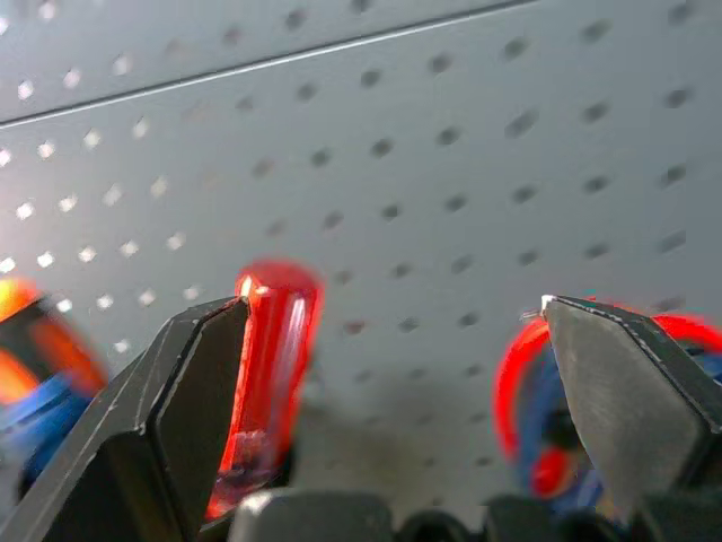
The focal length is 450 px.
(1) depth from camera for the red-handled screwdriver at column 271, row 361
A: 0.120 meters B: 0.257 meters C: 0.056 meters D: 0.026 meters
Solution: A
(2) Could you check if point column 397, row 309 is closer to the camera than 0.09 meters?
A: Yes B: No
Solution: B
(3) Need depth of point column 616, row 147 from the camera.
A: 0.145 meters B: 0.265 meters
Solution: A
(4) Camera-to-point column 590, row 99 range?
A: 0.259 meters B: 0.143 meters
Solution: B
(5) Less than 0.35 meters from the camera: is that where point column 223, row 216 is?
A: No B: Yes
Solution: B
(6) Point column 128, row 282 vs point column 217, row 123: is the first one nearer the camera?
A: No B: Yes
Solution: A
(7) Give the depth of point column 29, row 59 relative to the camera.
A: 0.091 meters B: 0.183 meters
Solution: B
